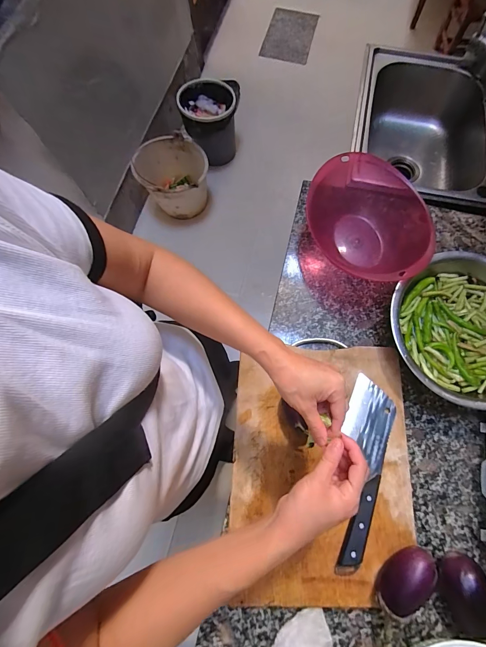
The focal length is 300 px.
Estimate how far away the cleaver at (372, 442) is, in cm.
50.1
